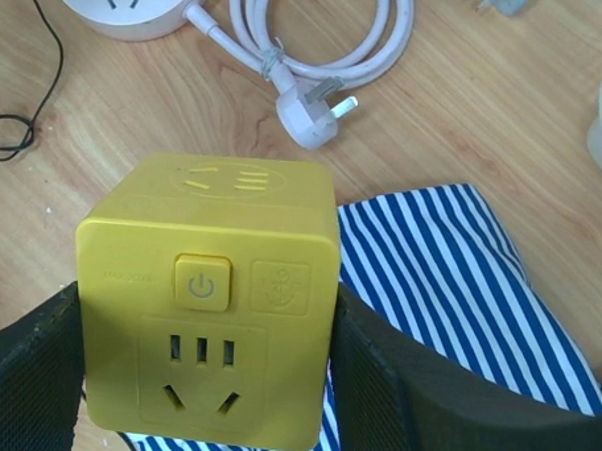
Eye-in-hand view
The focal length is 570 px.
1. Estimate depth: the point at (174, 433). A rough figure will do. Tell me briefly.
13 cm, roughly.
2. Which is at less depth: the point at (223, 132) or the point at (362, 409)? Tell me briefly.
The point at (362, 409) is the nearer one.
3. whether the point at (405, 185) is farther from the viewer than the point at (545, 358)
Write 1 for yes and 0 for no.
1
